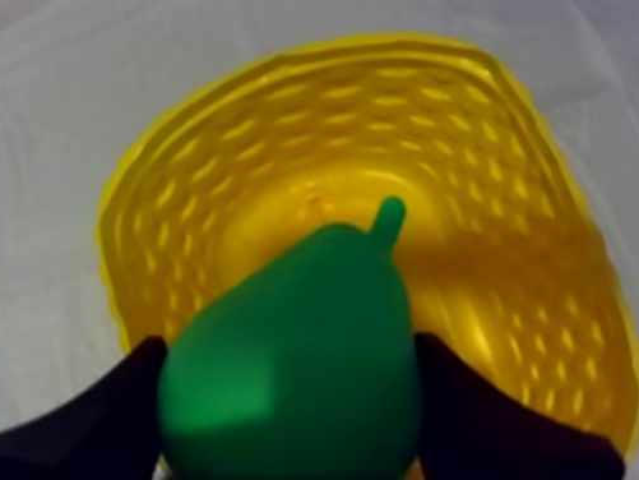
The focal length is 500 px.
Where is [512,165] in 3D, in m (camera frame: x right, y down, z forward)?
(0.087, -0.034, 0.211)

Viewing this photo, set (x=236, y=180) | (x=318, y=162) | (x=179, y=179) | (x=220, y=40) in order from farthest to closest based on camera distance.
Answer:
1. (x=220, y=40)
2. (x=318, y=162)
3. (x=236, y=180)
4. (x=179, y=179)

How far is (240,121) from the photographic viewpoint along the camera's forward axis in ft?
0.71

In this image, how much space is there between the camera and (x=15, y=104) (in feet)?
1.02

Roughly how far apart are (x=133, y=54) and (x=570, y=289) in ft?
1.01

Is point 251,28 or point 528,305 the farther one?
point 251,28

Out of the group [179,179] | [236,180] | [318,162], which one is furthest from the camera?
[318,162]

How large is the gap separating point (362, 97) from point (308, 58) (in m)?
0.05

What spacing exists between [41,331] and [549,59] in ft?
1.25

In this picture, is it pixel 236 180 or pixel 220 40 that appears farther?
pixel 220 40

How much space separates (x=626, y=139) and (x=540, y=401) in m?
0.19

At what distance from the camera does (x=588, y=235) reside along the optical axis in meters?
0.17

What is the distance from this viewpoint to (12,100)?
31.2 cm

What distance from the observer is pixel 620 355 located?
0.16 metres

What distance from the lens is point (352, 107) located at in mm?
237

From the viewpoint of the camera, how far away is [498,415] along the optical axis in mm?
80

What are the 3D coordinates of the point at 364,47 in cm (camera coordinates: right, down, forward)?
(1.9, -7.9, 19.3)

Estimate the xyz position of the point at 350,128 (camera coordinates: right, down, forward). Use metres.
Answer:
(0.016, -0.058, 0.252)

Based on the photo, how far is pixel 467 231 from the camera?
26.0cm

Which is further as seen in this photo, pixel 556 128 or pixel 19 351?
pixel 556 128

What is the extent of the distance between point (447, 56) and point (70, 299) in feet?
0.81

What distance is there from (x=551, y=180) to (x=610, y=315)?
0.06m

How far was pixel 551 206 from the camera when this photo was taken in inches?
7.65
